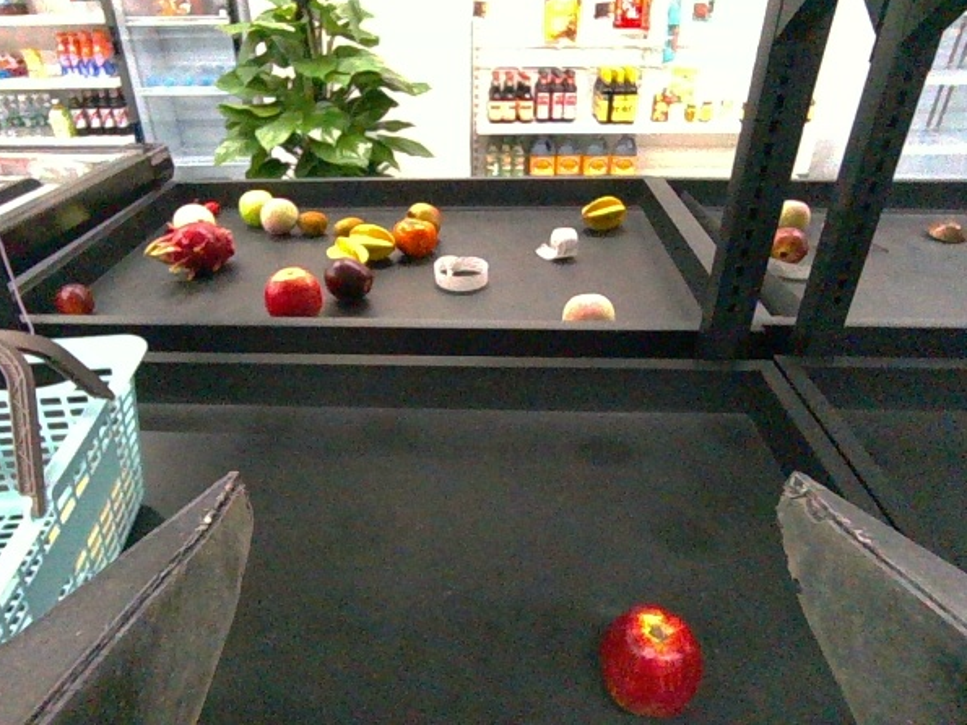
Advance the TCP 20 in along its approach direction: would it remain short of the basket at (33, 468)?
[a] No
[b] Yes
[a] No
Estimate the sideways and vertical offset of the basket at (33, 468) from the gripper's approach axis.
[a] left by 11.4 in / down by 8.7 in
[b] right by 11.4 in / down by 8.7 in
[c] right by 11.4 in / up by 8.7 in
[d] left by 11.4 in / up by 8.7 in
[a] left by 11.4 in / down by 8.7 in
